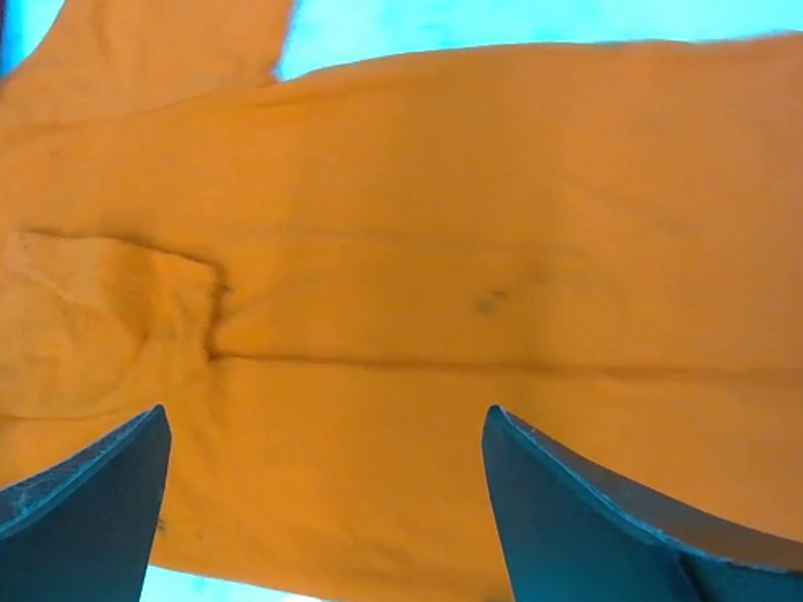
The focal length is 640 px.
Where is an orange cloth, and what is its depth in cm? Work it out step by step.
Position in the image: (591, 239)
Endpoints: (349, 601), (425, 53)
Span in pixels = sqrt((425 - 349)^2 + (601 - 53)^2) = 553 px
Actual span: about 29.7 cm
Depth = focal length * actual span / span in pixels = 640 * 29.7 / 553 = 34.4 cm
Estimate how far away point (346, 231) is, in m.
0.349
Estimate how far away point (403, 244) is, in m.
0.339
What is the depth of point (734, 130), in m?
0.302
